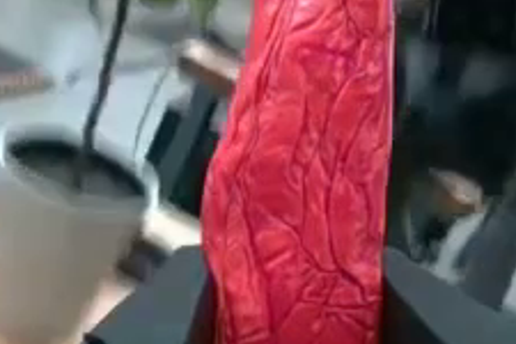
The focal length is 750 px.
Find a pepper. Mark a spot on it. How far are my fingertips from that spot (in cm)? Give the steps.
Where the fingertips would meet: at (300, 284), depth ≈ 11.0 cm
Pepper: at (301, 102), depth ≈ 10.0 cm
Forward = object depth - fingertip depth = 10.0 - 11.0 = -1.0 cm
Right of the fingertips ≈ -0.1 cm
Down from the fingertips ≈ -2.6 cm
Total distance = sqrt(forward^2 + right^2 + down^2) = sqrt((-1.0)^2 + (-0.1)^2 + (-2.6)^2) = 2.8 cm
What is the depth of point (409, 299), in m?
0.09
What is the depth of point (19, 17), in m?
4.61
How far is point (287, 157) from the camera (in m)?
0.10
